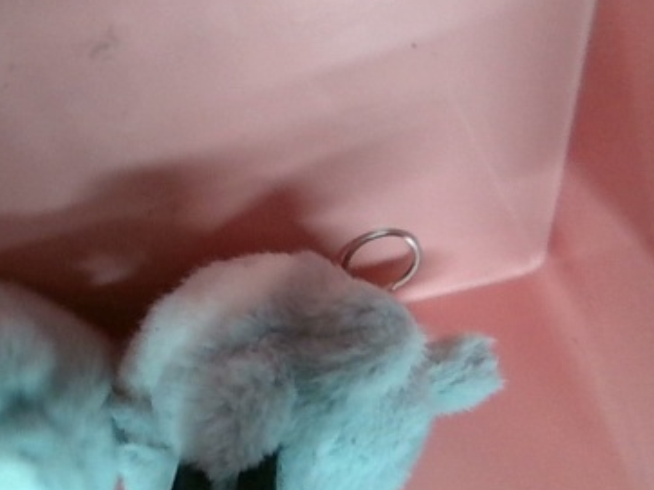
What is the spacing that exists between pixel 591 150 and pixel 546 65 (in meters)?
0.03

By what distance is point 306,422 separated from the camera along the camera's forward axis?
0.14m

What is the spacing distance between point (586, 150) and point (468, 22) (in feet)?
0.17

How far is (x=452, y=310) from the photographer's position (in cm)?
23.9

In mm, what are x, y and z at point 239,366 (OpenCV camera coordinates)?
(-18, 24, 139)

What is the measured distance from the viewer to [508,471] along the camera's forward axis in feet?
0.70

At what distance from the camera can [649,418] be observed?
0.20 meters

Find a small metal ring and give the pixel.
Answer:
(380, 259)

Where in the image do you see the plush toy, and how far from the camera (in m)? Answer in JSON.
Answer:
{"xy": [282, 364], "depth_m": 0.142}

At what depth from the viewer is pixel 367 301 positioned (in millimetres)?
152

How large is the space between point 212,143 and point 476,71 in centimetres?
6.4

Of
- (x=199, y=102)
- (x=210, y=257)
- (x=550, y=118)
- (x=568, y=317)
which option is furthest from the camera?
(x=568, y=317)

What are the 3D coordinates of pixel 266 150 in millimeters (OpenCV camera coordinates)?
(-15, -23, 170)

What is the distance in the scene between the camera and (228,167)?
172 mm

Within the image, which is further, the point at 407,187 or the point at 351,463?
the point at 407,187

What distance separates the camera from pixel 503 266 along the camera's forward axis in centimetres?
23.4

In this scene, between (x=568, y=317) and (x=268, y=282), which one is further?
(x=568, y=317)

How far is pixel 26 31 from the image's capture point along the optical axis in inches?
5.17

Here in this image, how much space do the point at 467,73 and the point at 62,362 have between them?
0.378 feet
